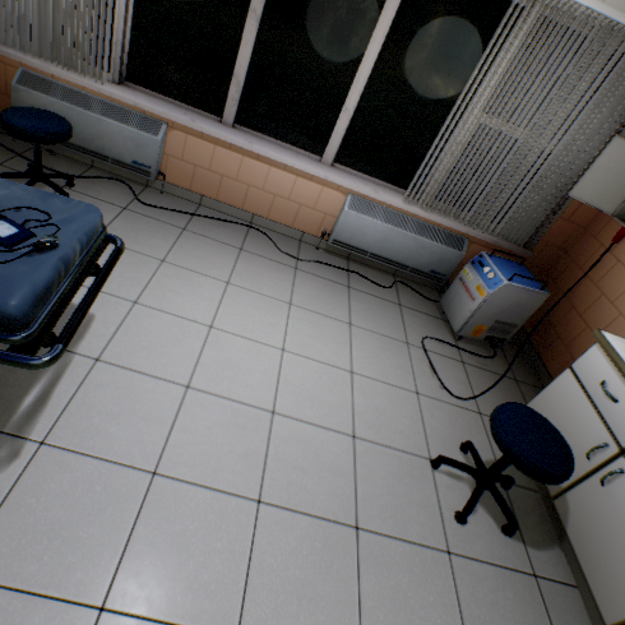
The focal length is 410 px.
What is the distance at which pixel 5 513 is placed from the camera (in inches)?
62.4

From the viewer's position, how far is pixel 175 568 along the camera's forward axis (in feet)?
5.52

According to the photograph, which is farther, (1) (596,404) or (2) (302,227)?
(2) (302,227)

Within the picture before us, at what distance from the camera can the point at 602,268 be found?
339 cm

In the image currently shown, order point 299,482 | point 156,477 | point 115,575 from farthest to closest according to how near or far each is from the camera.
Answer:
point 299,482, point 156,477, point 115,575

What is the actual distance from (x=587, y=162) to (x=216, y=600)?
376 centimetres

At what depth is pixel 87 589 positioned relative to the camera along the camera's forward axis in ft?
5.02

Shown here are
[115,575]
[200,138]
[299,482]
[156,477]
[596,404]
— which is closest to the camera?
[115,575]

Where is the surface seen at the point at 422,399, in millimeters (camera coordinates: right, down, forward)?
(758, 589, 2930)

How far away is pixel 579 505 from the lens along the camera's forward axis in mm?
2392

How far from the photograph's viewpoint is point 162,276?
2.84m

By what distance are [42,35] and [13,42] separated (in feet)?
0.75

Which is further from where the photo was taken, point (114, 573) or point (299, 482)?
point (299, 482)

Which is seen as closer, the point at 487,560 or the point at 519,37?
the point at 487,560

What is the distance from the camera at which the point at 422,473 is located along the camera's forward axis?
248cm

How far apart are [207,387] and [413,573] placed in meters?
1.36

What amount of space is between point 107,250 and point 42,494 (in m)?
1.67

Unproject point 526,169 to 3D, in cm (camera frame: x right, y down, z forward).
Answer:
(173, -118, 330)

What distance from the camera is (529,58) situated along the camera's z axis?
9.23ft

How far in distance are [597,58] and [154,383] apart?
3.63 metres

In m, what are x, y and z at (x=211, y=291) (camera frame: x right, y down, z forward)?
(-0.74, -0.16, 2.91)

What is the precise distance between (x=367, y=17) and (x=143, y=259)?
2447mm

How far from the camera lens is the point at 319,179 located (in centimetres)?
352
